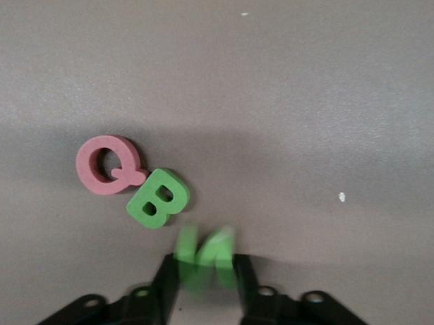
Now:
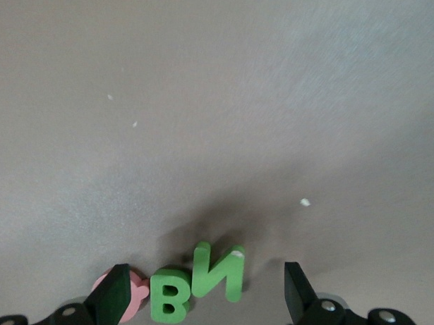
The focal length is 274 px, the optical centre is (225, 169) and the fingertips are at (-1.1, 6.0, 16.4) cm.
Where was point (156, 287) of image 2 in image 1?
[153, 182]
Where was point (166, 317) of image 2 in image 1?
[142, 216]
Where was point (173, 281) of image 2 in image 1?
[175, 188]
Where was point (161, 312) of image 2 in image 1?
[140, 208]
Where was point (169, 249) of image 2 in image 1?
[189, 157]
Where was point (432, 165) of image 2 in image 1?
out of view
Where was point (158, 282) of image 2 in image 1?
[159, 178]
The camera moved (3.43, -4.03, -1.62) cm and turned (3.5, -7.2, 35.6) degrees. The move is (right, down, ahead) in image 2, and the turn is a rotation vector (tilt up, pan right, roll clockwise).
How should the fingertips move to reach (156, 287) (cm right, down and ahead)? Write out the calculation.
Match in image 1: (153, 182)
Lens distortion: small
Without the rotation = (153, 182) rotated by (-3.5, 7.2, -35.6) degrees = (212, 226)
Shift in y = 226 - 287 = -61 px
Pixels from centre = 226 - 169 = 57 px
Depth = (focal length * move down - pixels from centre * move ahead) / shift = (274 * (-4.03) - 57 * (-1.62)) / (-61) = (-1104.22 - (-92.34)) / (-61) = -1011.88 / (-61) = 16.6 cm
Right of the camera = (x - centre x) * depth / focal length = (156 - 225) * 16.6 / 274 = -4.2 cm
Down from the camera = (y - centre y) * depth / focal length = (287 - 169) * 16.6 / 274 = 7.1 cm
Offset = (right, down, depth) - fingertips = (-4.2, 7.1, 16.6) - (-1.1, 6.0, 16.4) = (-3.1, 1.1, 0.2) cm
Is that point where the fingertips would close? maybe
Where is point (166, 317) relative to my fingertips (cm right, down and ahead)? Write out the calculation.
Match in image 1: (142, 216)
Lens distortion: small
Without the rotation = (142, 216) rotated by (-3.5, 7.2, -35.6) degrees = (222, 261)
Shift in x = 222 - 166 = 56 px
Pixels from centre = 222 - 225 = -3 px
Depth = (focal length * move right - pixels from centre * move ahead) / shift = (274 * 3.43 - (-3) * (-1.62)) / 56 = (939.82 - 4.86) / 56 = 934.96 / 56 = 16.7 cm
Right of the camera = (x - centre x) * depth / focal length = (166 - 225) * 16.7 / 274 = -3.6 cm
Down from the camera = (y - centre y) * depth / focal length = (317 - 169) * 16.7 / 274 = 9.0 cm
Offset = (right, down, depth) - fingertips = (-3.6, 9.0, 16.7) - (-1.1, 6.0, 16.4) = (-2.5, 3.0, 0.3) cm
Is that point where the fingertips would close? no
